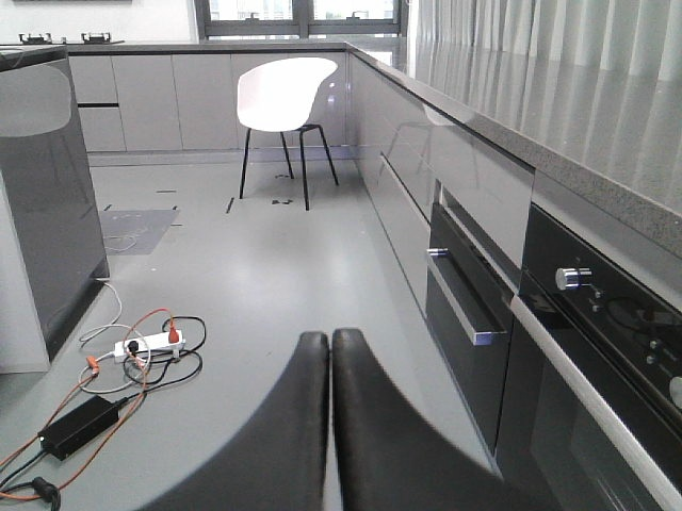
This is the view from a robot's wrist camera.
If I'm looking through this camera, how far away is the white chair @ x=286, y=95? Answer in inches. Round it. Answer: approx. 118 inches
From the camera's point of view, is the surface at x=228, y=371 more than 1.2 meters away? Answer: yes
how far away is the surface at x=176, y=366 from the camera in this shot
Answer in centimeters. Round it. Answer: approx. 165 centimeters
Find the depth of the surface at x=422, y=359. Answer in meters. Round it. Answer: approx. 1.68 meters
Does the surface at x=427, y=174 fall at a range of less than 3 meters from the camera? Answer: yes
